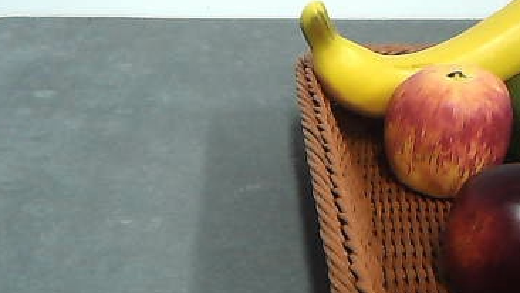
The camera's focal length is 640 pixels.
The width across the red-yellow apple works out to 0.068 m.
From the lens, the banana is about 0.403 m away.
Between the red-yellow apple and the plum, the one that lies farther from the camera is the red-yellow apple.
